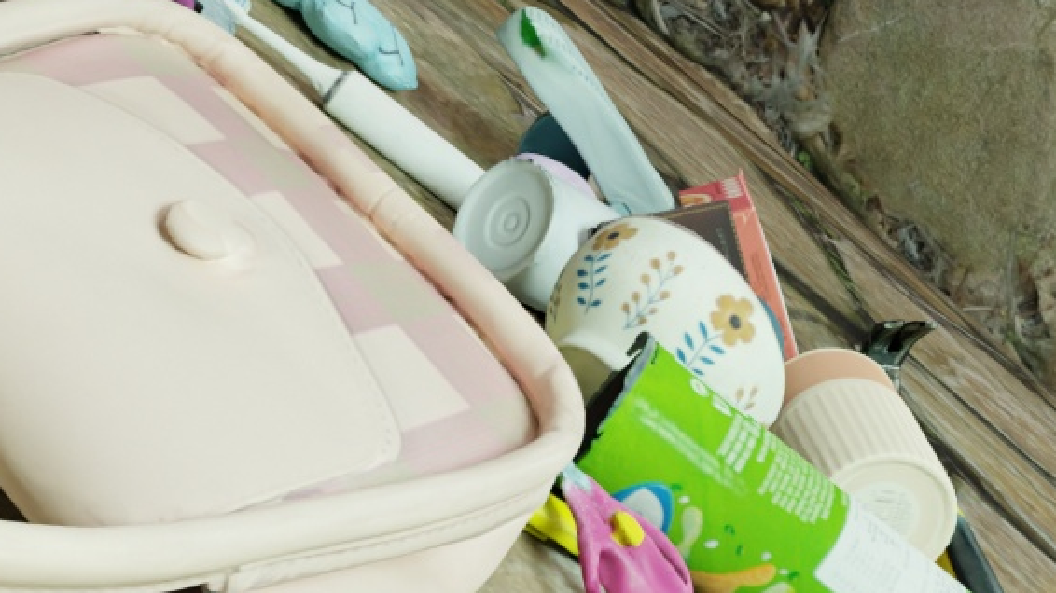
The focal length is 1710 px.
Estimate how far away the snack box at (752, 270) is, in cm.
105.2
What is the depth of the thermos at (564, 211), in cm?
88.9
